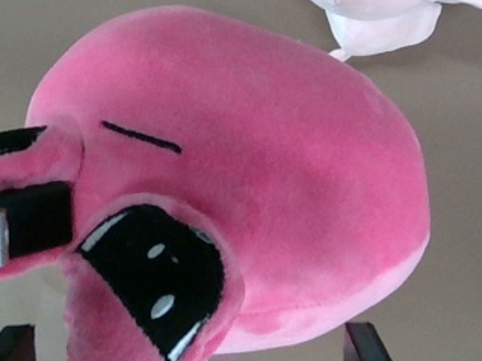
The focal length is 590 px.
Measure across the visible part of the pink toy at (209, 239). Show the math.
Real span ≈ 12.2 cm
Opposite edges: (69, 49), (286, 344)
Span in pixels = √((286 − 69)² + (344 − 49)²) = 366 px
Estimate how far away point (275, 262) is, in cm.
17.5
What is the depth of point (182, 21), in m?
0.198
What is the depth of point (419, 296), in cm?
54.8
